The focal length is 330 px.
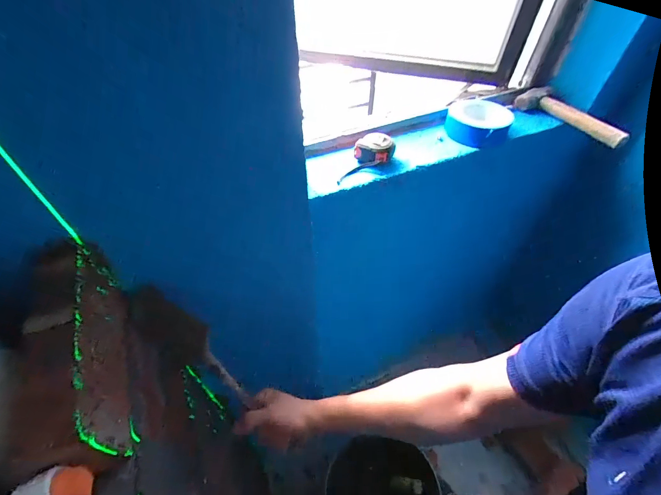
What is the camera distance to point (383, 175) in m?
0.609

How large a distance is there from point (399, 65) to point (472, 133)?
0.332 m

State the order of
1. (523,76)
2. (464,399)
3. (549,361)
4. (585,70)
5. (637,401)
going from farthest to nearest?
(523,76) → (585,70) → (464,399) → (549,361) → (637,401)

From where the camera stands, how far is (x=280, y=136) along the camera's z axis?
412mm

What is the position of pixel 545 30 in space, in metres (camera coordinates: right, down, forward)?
(0.522, -0.527, 0.791)

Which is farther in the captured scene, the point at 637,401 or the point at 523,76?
the point at 523,76

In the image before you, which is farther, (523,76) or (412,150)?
(523,76)

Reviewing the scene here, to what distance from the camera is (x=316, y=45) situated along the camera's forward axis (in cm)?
78.1

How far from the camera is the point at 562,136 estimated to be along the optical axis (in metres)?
0.774

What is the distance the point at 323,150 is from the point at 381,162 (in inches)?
4.85

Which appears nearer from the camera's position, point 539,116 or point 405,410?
point 405,410

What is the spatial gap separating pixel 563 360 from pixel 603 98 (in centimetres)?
75.9

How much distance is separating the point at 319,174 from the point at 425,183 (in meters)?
0.237

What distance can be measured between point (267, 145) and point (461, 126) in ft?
1.610

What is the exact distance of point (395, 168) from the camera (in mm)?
619

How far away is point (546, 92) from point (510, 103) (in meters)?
0.091

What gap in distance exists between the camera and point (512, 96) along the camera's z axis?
2.641 feet

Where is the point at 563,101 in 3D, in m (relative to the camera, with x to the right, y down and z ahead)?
(0.557, -0.348, 0.776)

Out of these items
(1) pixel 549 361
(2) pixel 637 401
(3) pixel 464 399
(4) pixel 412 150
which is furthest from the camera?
(4) pixel 412 150

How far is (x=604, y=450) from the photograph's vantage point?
248mm

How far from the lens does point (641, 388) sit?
22.3 centimetres

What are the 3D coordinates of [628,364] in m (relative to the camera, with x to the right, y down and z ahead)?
(0.214, 0.084, 0.234)

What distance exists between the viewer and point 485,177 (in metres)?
0.782
